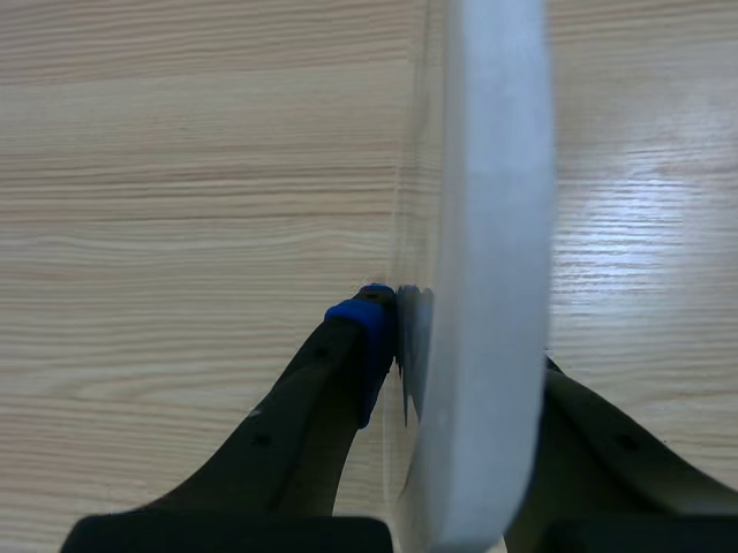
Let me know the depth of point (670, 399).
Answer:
16.5 cm
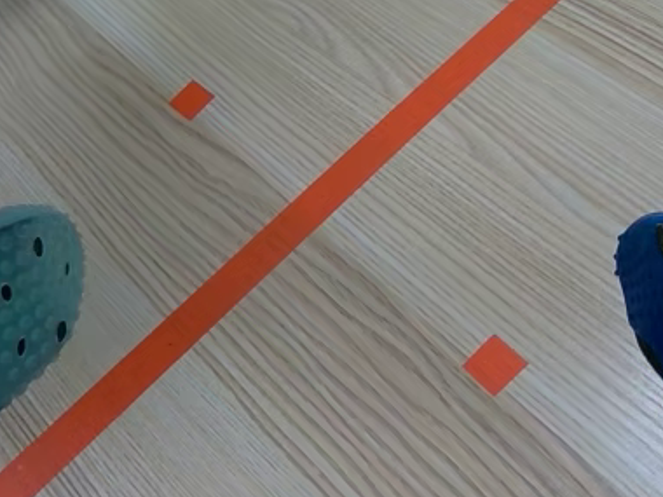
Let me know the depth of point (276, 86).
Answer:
37.9 cm
